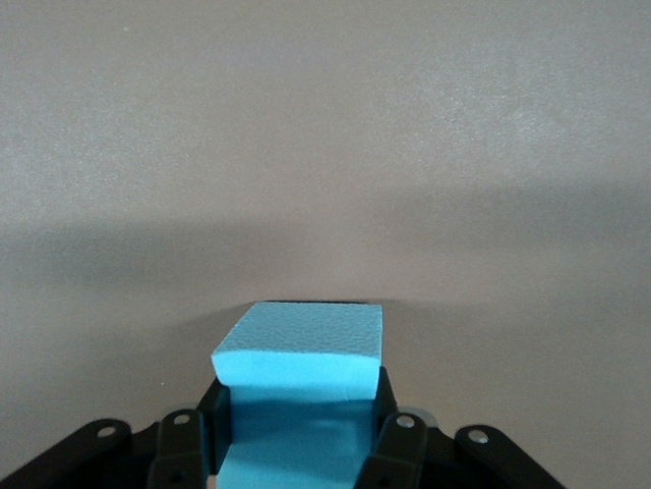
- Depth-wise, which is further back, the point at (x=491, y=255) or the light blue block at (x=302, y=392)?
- The point at (x=491, y=255).
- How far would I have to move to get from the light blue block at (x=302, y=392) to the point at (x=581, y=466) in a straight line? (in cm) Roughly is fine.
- 18 centimeters.
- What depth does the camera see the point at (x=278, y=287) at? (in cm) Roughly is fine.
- 19 centimeters.
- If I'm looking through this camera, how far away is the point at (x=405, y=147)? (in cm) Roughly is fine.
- 18 centimeters.
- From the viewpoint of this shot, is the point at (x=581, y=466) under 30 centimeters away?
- Yes.
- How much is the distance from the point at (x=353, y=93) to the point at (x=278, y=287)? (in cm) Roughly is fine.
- 10 centimeters.
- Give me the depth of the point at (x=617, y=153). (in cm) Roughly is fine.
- 18 centimeters.
